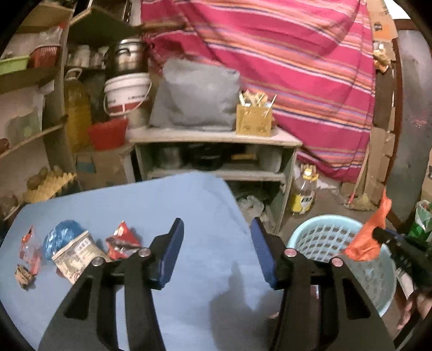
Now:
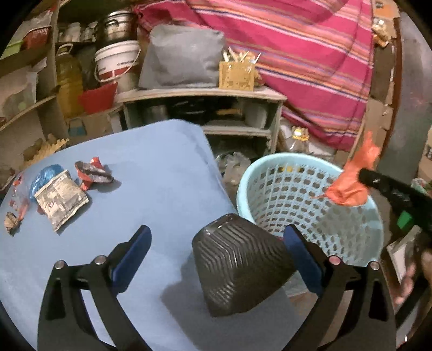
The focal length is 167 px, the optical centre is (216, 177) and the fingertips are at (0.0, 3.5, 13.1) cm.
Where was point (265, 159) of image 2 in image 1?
[303, 226]
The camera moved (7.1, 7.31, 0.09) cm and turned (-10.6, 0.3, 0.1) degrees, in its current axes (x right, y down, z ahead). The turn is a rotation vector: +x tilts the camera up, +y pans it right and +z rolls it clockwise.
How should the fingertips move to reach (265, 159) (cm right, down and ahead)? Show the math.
In image 1: (303, 226)
Lens distortion: too large to triangulate
Depth ≈ 27.6 cm
Right of the camera ≈ 8.4 cm
Down from the camera ≈ -3.0 cm
From the fingertips = (right, down, depth) - fingertips = (8.4, -3.0, 27.6) - (0.0, 3.5, 13.1) = (8.4, -6.5, 14.5) cm
If I closed now, would that point be between the fingertips? no
